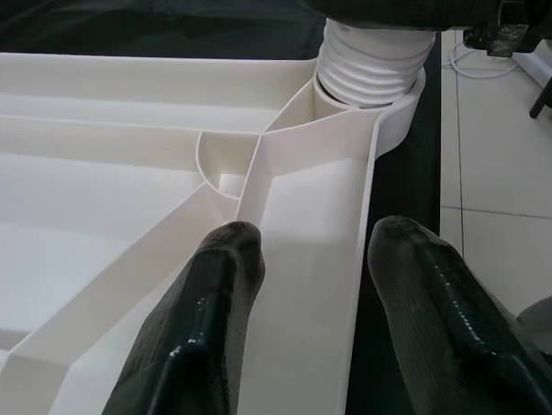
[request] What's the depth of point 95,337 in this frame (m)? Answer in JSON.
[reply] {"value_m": 0.165}
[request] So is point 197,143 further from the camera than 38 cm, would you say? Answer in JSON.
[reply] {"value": false}
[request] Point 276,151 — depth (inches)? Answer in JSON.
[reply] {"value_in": 8.0}
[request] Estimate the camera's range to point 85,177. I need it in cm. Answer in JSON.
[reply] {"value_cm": 22.4}
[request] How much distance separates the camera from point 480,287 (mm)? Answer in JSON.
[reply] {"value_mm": 68}
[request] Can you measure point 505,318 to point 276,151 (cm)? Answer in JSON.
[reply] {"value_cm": 15.6}
